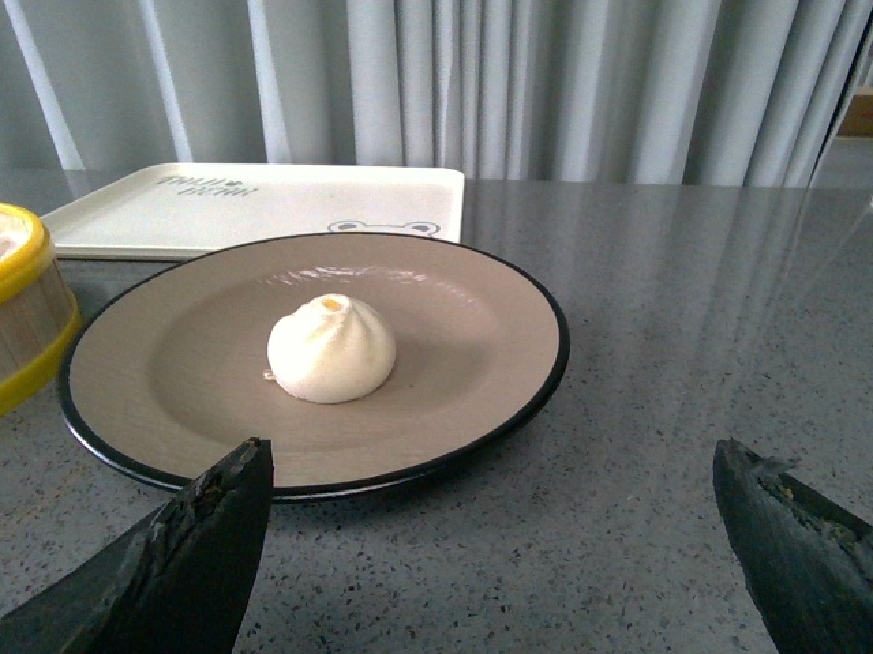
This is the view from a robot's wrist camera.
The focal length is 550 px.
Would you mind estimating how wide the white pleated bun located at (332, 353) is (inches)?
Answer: 2.1 in
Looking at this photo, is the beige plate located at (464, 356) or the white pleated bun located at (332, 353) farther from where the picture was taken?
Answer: the beige plate
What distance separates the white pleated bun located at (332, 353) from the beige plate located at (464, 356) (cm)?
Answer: 7.0 cm
